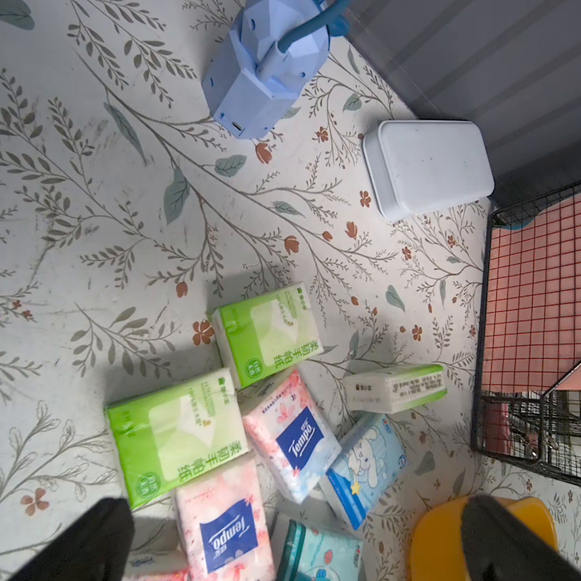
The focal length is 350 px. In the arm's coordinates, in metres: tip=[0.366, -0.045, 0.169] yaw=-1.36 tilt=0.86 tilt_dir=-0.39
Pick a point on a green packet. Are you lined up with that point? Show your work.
Green packet: at (177, 429)
Going straight down, the gripper lands at: (167, 453)
Gap right in the picture ≈ 0.006 m
Gap up in the picture ≈ 0.012 m
Picture right, in the arm's axes = (cos(yaw), sin(yaw)) = (cos(-1.36), sin(-1.36)) = (0.209, -0.978)
Picture up, in the arm's axes = (-sin(yaw), cos(yaw)) = (0.978, 0.209)
Move = gap right * picture right + gap up * picture up = 0.006 * (0.209, -0.978) + 0.012 * (0.978, 0.209) = (0.013, -0.003) m
New position = tip + move = (0.366, -0.045) + (0.013, -0.003) = (0.379, -0.048) m
Distance to move = sqrt(0.013^2 + (-0.003)^2) = 0.013 m
Lined up (within 0.02 m)? 0.013 < 0.02, so yes
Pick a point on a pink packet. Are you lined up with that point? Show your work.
Pink packet: at (219, 503)
Going straight down, the gripper lands at: (167, 453)
Gap right in the picture ≈ 0.034 m
Gap up in the picture ≈ -0.030 m
Picture right, in the arm's axes = (cos(yaw), sin(yaw)) = (cos(-1.36), sin(-1.36)) = (0.209, -0.978)
Picture up, in the arm's axes = (-sin(yaw), cos(yaw)) = (0.978, 0.209)
Move = gap right * picture right + gap up * picture up = 0.034 * (0.209, -0.978) + (-0.030) * (0.978, 0.209) = (-0.022, -0.040) m
New position = tip + move = (0.366, -0.045) + (-0.022, -0.040) = (0.344, -0.085) m
Distance to move = sqrt((-0.022)^2 + (-0.040)^2) = 0.046 m
Lined up (within 0.02 m)? 0.046 >= 0.02, so no
